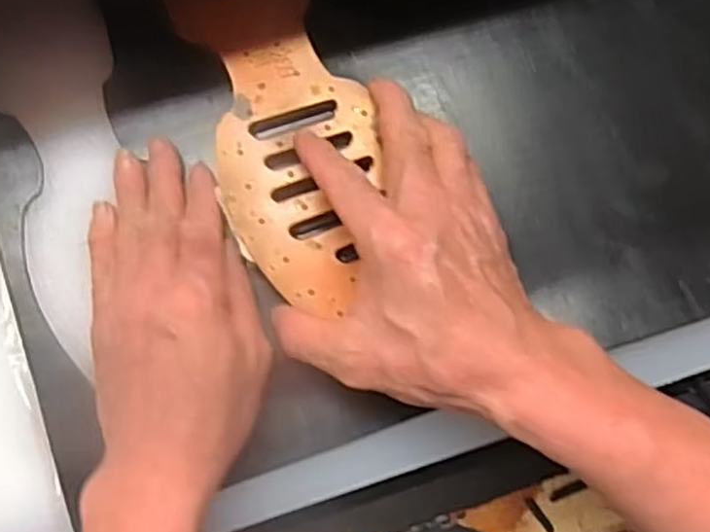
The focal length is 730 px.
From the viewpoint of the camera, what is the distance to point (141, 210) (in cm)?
37.0

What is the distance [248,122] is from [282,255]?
7.3 centimetres

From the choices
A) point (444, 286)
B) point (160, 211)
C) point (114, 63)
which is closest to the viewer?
point (444, 286)

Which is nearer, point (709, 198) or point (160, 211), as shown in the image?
point (160, 211)

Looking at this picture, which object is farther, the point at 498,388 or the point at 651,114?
the point at 651,114

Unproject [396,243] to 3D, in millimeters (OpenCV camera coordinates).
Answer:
(17, -10, 317)

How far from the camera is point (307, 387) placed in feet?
1.22

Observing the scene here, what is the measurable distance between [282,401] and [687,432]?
18.1 cm

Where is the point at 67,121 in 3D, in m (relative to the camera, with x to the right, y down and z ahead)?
(-0.159, -0.080, 0.390)

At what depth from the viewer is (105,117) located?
394 millimetres

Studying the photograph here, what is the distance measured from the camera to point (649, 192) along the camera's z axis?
41.2 centimetres

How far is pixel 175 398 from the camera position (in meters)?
0.32

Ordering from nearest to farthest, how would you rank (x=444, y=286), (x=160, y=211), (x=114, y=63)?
1. (x=444, y=286)
2. (x=160, y=211)
3. (x=114, y=63)

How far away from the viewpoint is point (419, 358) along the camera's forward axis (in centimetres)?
31.6

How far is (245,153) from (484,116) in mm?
136

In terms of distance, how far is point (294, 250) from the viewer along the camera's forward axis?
0.36 m

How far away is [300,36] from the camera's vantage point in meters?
0.39

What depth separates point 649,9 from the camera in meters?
0.43

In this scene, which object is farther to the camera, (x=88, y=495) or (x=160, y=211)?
(x=160, y=211)

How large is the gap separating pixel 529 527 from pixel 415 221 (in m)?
0.20

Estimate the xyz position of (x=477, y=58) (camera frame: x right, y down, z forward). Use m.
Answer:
(0.068, -0.117, 0.414)

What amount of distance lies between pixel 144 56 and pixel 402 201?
0.590 feet

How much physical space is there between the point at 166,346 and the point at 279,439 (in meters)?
0.08
